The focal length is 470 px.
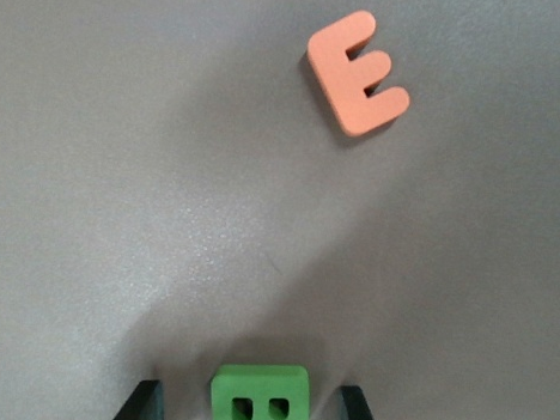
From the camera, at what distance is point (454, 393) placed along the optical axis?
146mm

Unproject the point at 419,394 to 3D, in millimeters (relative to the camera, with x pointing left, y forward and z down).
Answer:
(-45, 146, 60)

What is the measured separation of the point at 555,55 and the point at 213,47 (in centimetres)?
10.1

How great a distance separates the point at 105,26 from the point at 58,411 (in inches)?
5.01

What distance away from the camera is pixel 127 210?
0.148m

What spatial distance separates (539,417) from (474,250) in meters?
0.059

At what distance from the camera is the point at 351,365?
0.147 meters

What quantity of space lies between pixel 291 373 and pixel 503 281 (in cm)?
7.2

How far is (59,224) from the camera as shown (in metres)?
0.150

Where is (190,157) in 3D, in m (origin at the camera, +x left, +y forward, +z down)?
(0.028, 0.146, -0.016)

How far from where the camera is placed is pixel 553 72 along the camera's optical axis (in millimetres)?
139

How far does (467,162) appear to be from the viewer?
14.2 centimetres

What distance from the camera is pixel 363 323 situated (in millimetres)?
146

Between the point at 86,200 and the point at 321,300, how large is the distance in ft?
0.268

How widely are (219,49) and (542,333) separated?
134mm

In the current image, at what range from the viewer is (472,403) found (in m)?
0.145

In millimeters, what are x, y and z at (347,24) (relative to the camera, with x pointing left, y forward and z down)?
(-19, 135, -52)

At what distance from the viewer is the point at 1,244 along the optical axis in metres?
0.151
